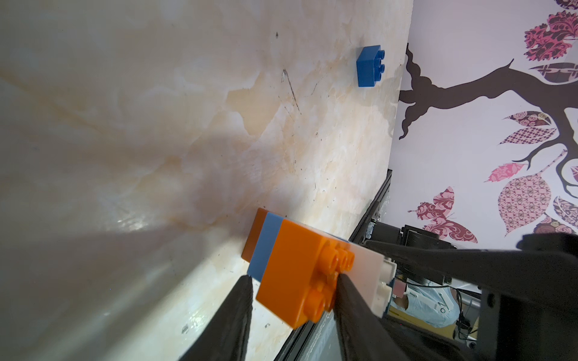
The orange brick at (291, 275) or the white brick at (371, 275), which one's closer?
The orange brick.
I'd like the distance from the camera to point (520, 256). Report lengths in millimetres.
Approx. 83 millimetres.
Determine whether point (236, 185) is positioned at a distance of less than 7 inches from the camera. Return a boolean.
True
